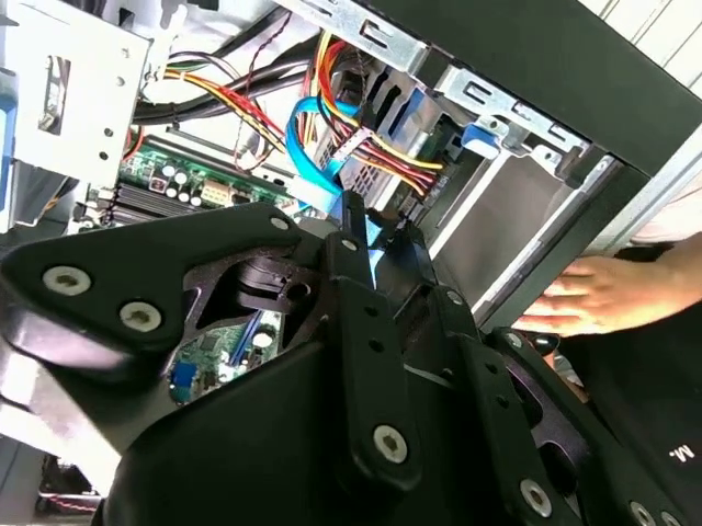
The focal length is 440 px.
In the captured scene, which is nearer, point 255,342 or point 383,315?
point 383,315

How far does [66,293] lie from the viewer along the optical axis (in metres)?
0.064

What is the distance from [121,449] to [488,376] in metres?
0.068

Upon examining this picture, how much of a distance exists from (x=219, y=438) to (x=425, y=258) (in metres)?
0.094

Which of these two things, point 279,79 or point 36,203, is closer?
point 36,203

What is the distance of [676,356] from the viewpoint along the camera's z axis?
1.948 feet

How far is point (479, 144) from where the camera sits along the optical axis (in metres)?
0.190

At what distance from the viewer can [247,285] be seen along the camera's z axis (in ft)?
0.346

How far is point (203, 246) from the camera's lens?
0.089 m

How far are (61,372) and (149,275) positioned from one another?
0.77 inches

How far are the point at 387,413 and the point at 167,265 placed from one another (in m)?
0.047

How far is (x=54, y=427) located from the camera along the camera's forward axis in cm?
6.6

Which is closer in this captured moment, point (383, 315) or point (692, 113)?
point (383, 315)

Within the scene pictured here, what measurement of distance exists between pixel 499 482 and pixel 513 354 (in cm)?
5.1

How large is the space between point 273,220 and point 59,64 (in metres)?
0.101

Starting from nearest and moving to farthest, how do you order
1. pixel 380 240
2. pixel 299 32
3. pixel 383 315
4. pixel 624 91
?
pixel 383 315, pixel 380 240, pixel 624 91, pixel 299 32

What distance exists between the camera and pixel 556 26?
0.509 ft

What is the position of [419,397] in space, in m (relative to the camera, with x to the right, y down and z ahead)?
(0.014, 0.027, 0.087)

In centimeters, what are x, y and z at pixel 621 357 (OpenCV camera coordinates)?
(41.7, 14.9, 65.9)

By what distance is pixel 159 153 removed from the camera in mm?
315

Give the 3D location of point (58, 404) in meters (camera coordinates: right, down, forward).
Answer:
(-0.043, 0.021, 0.064)

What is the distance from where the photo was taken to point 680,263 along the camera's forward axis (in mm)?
483

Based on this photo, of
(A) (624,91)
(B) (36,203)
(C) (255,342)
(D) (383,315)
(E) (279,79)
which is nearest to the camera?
(D) (383,315)
